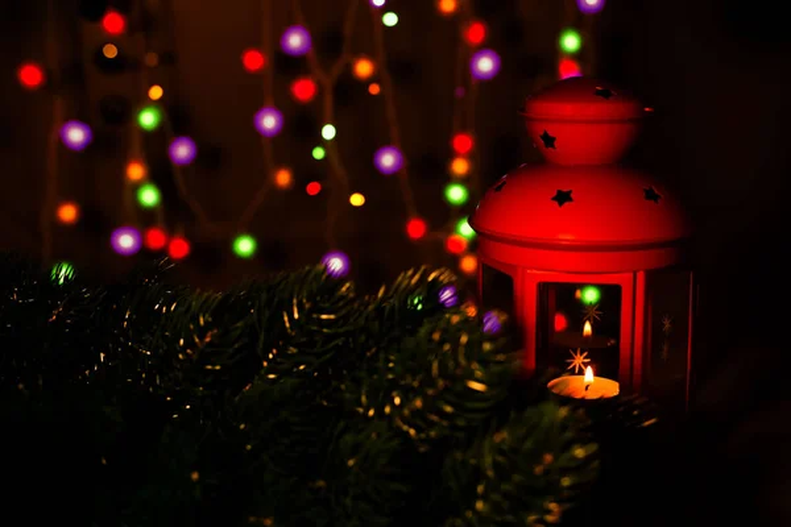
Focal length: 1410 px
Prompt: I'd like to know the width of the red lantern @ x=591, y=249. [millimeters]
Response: 111 mm

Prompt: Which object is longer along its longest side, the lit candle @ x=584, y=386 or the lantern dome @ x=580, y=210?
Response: the lantern dome

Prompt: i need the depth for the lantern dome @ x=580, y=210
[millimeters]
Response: 724 mm

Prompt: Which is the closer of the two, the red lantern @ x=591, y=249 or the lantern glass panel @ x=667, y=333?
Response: the red lantern

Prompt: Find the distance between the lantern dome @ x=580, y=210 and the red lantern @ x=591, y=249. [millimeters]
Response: 21 mm

